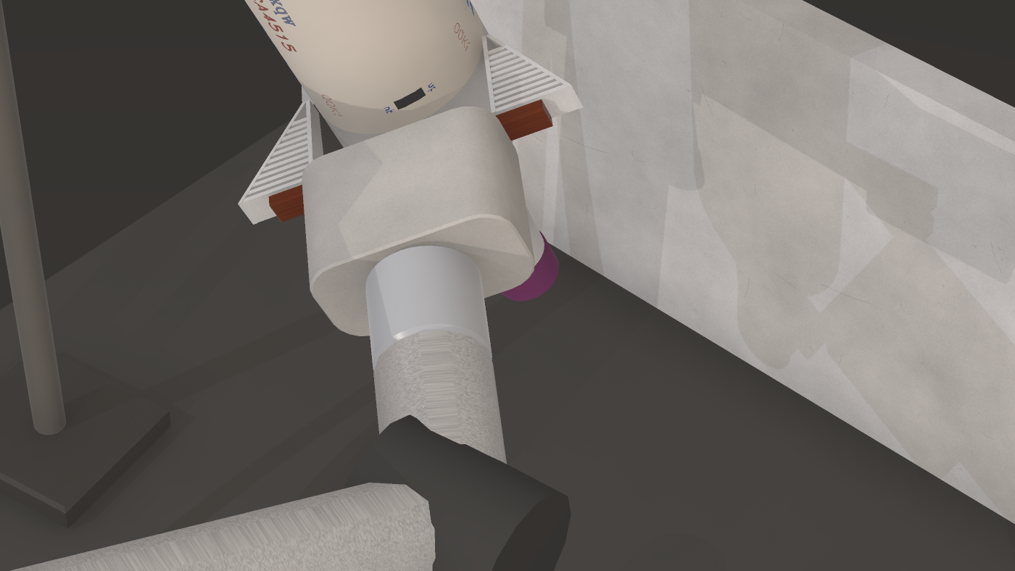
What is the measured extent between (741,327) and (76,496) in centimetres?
34.7

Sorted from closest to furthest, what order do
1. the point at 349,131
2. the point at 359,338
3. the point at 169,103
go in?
the point at 349,131 < the point at 359,338 < the point at 169,103

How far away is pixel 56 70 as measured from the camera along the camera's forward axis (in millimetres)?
2426

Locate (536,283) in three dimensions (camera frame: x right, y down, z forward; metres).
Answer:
(0.013, -0.001, 1.044)

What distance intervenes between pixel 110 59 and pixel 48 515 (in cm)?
138.7

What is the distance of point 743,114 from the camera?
1.110 metres

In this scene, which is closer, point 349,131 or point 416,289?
point 416,289

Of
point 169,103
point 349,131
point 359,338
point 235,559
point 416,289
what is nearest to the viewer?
point 235,559

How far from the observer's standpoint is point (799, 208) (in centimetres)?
111.8

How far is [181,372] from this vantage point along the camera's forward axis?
1191mm

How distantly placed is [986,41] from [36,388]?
5.267 ft

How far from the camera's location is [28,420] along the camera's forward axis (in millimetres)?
1144

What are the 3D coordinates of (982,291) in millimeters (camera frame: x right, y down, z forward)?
(217, 3, 1064)

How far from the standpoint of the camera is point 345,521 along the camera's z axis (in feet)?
2.492

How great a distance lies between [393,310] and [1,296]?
4.616 feet

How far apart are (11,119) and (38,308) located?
0.369 ft

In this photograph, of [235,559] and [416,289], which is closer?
[235,559]

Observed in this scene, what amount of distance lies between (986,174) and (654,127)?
0.641ft

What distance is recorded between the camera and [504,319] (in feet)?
4.020

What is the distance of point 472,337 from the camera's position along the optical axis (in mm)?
837

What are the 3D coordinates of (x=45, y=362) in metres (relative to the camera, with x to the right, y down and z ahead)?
(-0.220, 0.037, 1.104)

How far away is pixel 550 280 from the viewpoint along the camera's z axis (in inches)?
41.29
